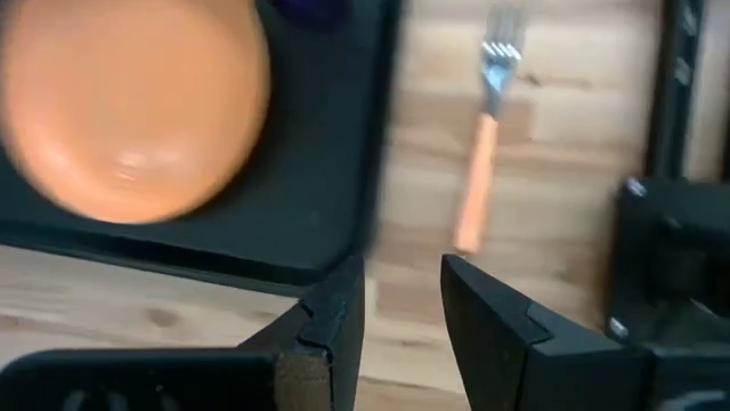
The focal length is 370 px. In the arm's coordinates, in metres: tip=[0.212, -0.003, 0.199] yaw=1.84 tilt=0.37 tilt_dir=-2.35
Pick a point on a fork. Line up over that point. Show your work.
Fork: pixel (503, 40)
Spot straight below the gripper: (430, 219)
Gap right in the image ~ 0.059 m
Gap up in the image ~ 0.149 m
Image right, in the arm's axes = (cos(yaw), sin(yaw)) = (cos(1.84), sin(1.84)) = (-0.266, 0.964)
Image up, in the arm's axes = (-sin(yaw), cos(yaw)) = (-0.964, -0.266)
Move = gap right * image right + gap up * image up = 0.059 * (-0.266, 0.964) + 0.149 * (-0.964, -0.266) = (-0.159, 0.017) m
Goal = tip + move = (0.212, -0.003) + (-0.159, 0.017) = (0.053, 0.014) m
Distance to move = sqrt((-0.159)**2 + 0.017**2) = 0.160 m
Lined up before the move (within 0.02 m)? 0.160 >= 0.02, so no
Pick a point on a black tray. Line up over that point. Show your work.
Black tray: pixel (285, 224)
Spot straight below the gripper: (430, 219)
Gap right in the image ~ -0.129 m
Gap up in the image ~ -0.007 m
Image right, in the arm's axes = (cos(yaw), sin(yaw)) = (cos(1.84), sin(1.84)) = (-0.266, 0.964)
Image up, in the arm's axes = (-sin(yaw), cos(yaw)) = (-0.964, -0.266)
Move = gap right * image right + gap up * image up = -0.129 * (-0.266, 0.964) + (-0.007) * (-0.964, -0.266) = (0.041, -0.122) m
Goal = tip + move = (0.212, -0.003) + (0.041, -0.122) = (0.253, -0.125) m
Distance to move = sqrt(0.041**2 + (-0.122)**2) = 0.129 m
Lined up before the move (within 0.02 m)? 0.129 >= 0.02, so no
